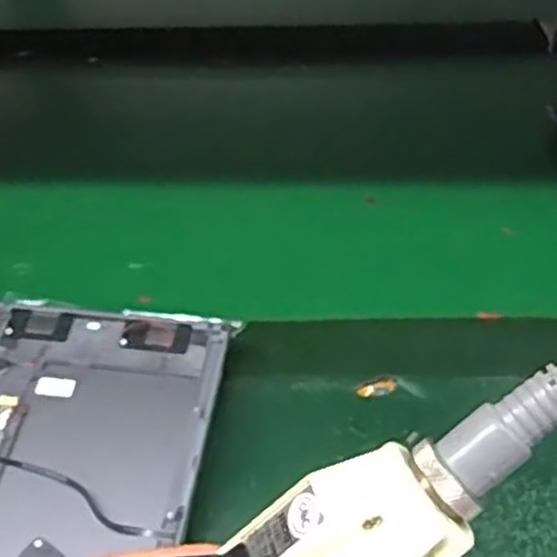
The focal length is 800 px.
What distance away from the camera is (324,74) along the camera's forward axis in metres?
0.698

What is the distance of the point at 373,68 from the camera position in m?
0.704

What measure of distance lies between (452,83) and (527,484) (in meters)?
0.393

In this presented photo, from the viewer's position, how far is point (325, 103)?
2.254 feet

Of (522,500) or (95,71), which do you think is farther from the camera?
(95,71)

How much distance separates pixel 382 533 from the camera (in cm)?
17.2

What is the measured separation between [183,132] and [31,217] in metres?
0.153

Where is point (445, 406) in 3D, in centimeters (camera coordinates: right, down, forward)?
(9.8, 7.5, 46.2)

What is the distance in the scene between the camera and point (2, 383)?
0.461m

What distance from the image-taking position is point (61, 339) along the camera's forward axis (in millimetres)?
478

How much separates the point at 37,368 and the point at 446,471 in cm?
33.8

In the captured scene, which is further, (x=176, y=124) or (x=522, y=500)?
(x=176, y=124)

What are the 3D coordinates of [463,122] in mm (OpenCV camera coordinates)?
(160, -134, 690)

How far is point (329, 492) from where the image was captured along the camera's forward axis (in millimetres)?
178

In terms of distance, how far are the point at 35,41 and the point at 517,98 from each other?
43.2cm

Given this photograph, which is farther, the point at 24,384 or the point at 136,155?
the point at 136,155

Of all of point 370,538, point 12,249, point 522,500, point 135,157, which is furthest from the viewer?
point 135,157

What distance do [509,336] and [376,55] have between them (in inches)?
12.97

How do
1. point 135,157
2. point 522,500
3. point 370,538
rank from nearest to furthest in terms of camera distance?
point 370,538 → point 522,500 → point 135,157

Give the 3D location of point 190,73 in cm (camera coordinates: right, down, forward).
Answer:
(-7.5, -17.7, 70.8)

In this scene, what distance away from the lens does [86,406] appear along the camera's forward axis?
45.0cm

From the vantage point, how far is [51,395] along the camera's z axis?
0.454 meters

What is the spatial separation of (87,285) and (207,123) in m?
0.193
